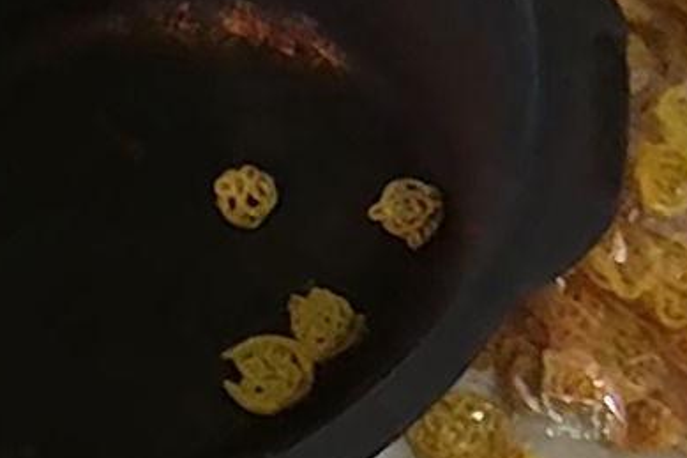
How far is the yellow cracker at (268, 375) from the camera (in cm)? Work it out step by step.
Endpoints: (224, 381), (314, 381)
Actual span ≈ 6.0 cm
Apparent span = 314 - 224 = 90 px
Focal length ≈ 1090 px
Distance from the camera = focal length · actual span / apparent span = 1090 · 6.0 / 90 = 72.7 cm
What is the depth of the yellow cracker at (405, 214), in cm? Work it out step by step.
Endpoints: (382, 190), (437, 232)
Actual span ≈ 4.9 cm
Apparent span = √((437 - 382)² + (232 - 190)²) = 69 px
Distance from the camera = focal length · actual span / apparent span = 1090 · 4.9 / 69 = 77.4 cm
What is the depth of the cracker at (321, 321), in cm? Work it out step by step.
Endpoints: (294, 294), (346, 350)
Actual span ≈ 5.2 cm
Apparent span = √((346 - 294)² + (350 - 294)²) = 76 px
Distance from the camera = focal length · actual span / apparent span = 1090 · 5.2 / 76 = 74.6 cm
